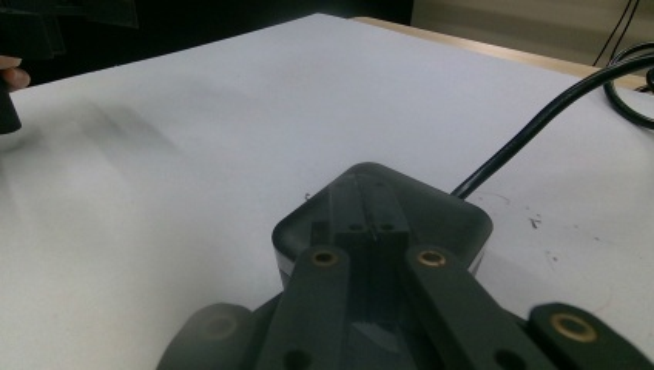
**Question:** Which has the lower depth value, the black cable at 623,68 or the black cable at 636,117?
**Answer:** black cable at 623,68

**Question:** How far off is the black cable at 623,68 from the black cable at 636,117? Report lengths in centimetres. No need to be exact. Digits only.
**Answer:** 14

